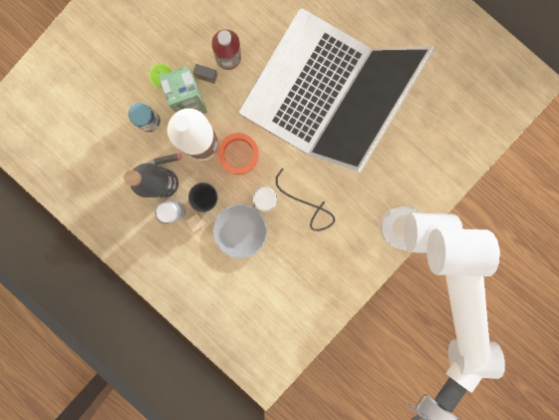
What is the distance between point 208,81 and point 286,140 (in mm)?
253

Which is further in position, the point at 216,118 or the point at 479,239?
the point at 216,118

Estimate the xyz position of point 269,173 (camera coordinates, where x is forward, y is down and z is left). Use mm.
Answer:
(1125, -97, 28)

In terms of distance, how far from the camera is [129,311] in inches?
40.58

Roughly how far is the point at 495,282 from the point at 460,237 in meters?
1.54

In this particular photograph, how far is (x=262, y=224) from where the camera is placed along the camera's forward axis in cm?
110.5

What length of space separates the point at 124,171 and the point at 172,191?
156mm

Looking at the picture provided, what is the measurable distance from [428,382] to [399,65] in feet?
5.42

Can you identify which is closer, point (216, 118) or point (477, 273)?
point (477, 273)

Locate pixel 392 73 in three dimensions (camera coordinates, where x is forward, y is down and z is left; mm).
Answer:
(1019, -316, -257)

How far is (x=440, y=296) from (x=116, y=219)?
160.5 centimetres

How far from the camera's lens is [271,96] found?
1107 mm

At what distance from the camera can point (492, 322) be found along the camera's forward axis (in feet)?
7.03

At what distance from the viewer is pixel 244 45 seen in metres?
1.11

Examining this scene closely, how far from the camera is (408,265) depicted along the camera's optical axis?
6.931 ft

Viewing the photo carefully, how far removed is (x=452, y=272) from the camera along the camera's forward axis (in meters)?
0.80

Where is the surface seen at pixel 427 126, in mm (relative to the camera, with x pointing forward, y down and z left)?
(1144, -216, -376)

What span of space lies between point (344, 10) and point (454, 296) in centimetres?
74.4

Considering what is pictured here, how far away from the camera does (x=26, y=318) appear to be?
2018mm

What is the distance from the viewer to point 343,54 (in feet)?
3.65
